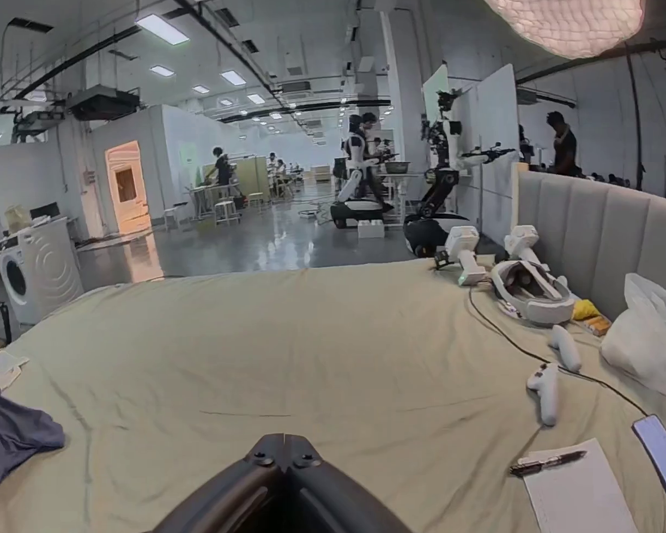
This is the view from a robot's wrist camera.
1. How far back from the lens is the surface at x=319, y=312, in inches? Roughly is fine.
Looks like 32in.
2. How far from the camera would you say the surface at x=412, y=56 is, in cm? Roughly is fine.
Roughly 509cm from the viewpoint.
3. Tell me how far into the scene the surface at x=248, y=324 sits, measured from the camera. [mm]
Depth: 770mm.
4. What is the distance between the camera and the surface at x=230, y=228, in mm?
It's roughly 5158mm from the lens.
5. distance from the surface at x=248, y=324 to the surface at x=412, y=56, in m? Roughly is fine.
About 6.32m apart.
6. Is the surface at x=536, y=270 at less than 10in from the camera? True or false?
False.
